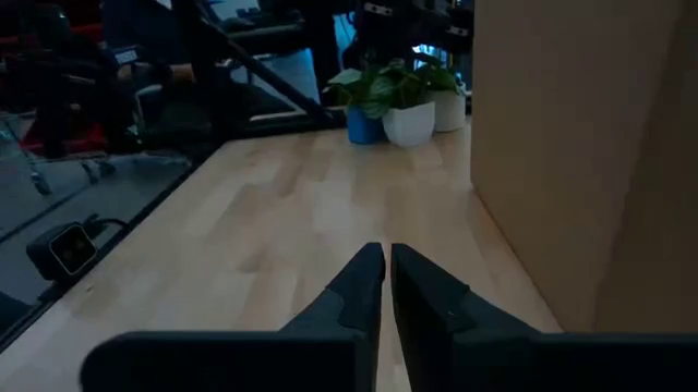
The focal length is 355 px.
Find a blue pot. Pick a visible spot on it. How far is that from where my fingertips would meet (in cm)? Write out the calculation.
Where the fingertips would meet: pixel (384, 258), depth ≈ 10.9 cm
Blue pot: pixel (366, 122), depth ≈ 61.4 cm
Forward = object depth − fingertip depth = 61.4 − 10.9 = 50.5 cm
Right of the fingertips ≈ 1.9 cm
Down from the fingertips ≈ -14.9 cm
Total distance = √(forward² + right² + down²) = √(50.5² + 1.9² + (-14.9)²) = 52.7 cm
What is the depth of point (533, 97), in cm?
25.0
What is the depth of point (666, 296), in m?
0.155
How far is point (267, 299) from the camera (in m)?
0.323
